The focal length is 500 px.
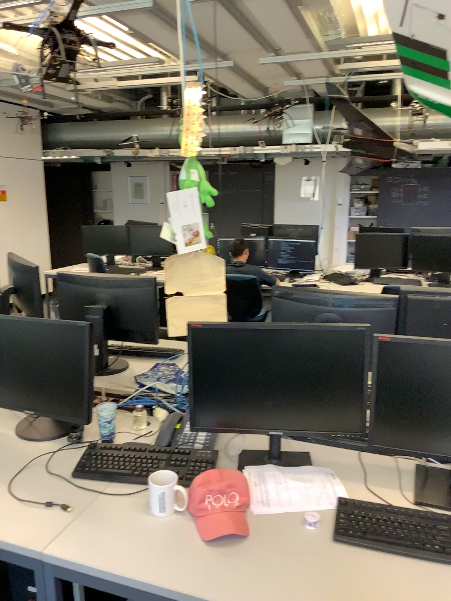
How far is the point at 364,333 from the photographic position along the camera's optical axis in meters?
1.50

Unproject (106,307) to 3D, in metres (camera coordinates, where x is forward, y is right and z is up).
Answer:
(2.52, -0.60, -0.07)

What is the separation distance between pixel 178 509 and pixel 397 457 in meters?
0.78

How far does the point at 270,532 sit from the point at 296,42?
382 cm

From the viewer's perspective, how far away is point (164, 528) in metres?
1.35

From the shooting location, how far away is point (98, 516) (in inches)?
55.0

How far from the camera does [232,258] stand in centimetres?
475

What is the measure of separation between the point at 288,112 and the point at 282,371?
368 centimetres

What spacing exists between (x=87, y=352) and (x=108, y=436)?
1.08 ft

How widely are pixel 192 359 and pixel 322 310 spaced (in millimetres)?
826

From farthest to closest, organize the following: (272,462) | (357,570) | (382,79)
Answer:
(382,79), (272,462), (357,570)

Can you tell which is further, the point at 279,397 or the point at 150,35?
the point at 150,35

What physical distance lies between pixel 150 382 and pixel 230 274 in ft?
8.41

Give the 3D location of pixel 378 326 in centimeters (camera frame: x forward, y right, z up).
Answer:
(208, 64, -14)

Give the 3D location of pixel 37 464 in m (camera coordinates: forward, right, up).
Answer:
(1.67, -0.62, -0.57)

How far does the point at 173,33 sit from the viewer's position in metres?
3.91

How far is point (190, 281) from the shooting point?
5.66 feet

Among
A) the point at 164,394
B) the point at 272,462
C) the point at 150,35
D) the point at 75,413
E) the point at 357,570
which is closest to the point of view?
the point at 357,570

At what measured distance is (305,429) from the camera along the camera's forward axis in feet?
5.15

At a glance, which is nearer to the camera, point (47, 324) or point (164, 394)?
point (47, 324)

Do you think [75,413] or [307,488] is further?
[75,413]

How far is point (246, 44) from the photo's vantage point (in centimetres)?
419

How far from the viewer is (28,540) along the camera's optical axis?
1.31m
